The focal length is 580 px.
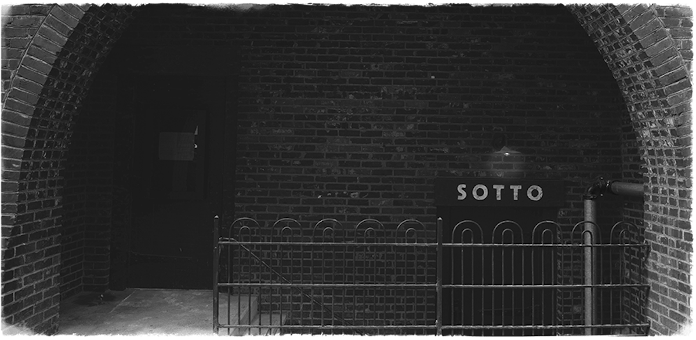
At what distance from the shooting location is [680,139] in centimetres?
429

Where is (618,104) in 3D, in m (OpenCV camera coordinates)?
(3.05, -0.74, 6.55)

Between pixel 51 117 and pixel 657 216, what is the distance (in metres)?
4.93

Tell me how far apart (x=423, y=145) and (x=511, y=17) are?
5.79ft

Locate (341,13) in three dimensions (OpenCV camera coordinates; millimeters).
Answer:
(-75, -1775, 6555)

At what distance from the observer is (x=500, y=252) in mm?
6676

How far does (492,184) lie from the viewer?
656 cm

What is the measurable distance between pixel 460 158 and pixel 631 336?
2526 mm

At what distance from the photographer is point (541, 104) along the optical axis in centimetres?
657

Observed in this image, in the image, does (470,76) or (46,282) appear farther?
(470,76)

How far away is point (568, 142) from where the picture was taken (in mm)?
6570

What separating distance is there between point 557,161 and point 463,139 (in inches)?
42.8

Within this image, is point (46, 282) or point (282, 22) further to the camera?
point (282, 22)

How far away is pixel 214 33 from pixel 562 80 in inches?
156

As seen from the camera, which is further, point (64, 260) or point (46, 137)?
point (64, 260)

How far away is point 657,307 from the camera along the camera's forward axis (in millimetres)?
4715

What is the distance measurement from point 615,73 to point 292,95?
3334 millimetres

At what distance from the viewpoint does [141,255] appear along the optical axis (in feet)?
21.6

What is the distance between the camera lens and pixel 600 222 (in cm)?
659

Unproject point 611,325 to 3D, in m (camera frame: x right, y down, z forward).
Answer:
(2.17, 1.29, 4.78)

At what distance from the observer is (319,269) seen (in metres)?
6.53
